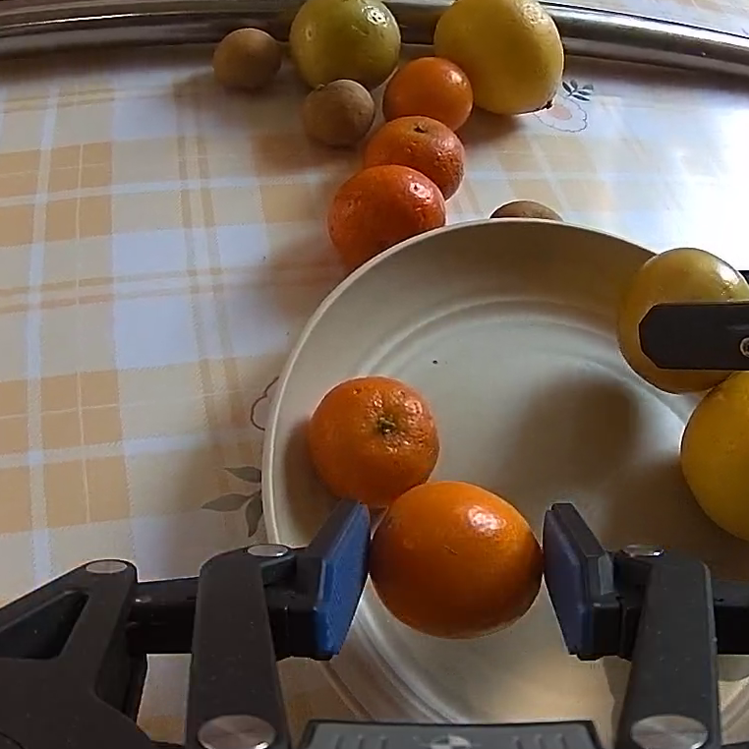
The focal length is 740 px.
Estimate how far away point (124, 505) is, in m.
0.187
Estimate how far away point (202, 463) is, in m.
0.202
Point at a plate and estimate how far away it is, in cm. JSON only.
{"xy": [495, 319], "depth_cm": 25.2}
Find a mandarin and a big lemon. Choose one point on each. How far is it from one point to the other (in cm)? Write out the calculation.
Mandarin: at (452, 559), depth: about 13.1 cm
Big lemon: at (495, 30), depth: about 29.1 cm
Offset across the image: about 17.3 cm
Depth offset = 29.1 - 13.1 = 16.0 cm
Distance = sqrt(offset across the image^2 + depth offset^2) = sqrt(17.3^2 + 16.0^2) = 23.6 cm
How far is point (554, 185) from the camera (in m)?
0.313
